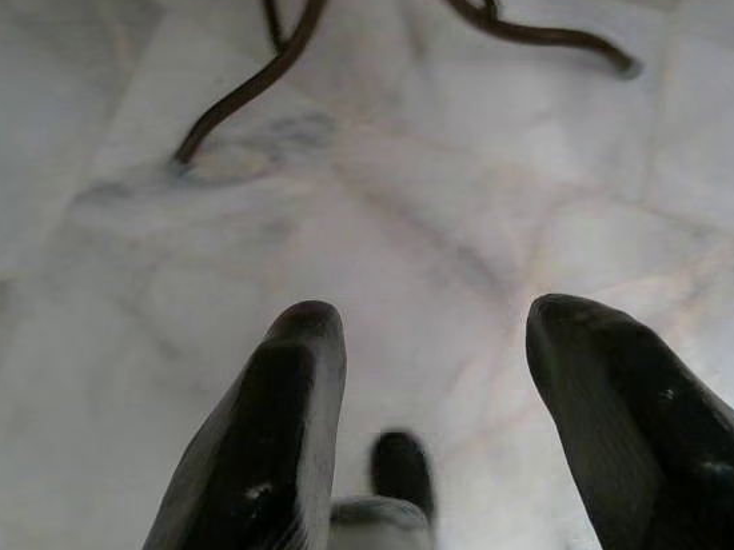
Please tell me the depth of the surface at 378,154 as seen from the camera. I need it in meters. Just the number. 0.772
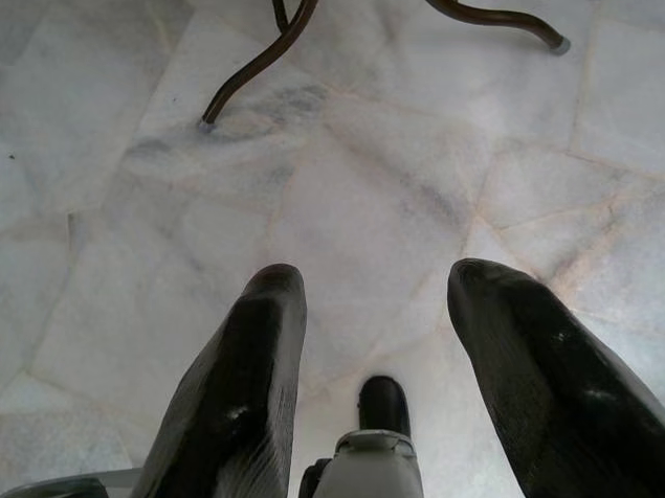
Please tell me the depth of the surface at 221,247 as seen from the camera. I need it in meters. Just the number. 0.722
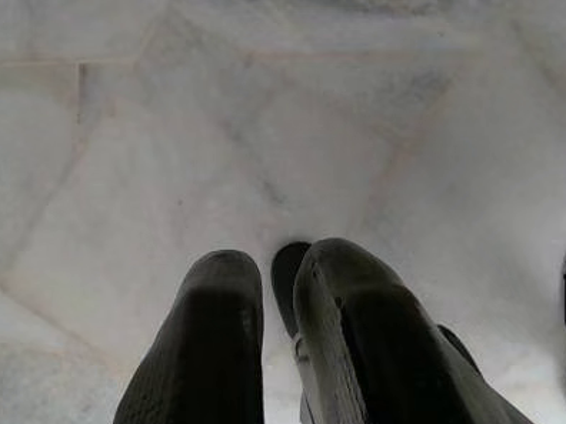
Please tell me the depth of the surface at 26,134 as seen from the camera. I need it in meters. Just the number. 0.688
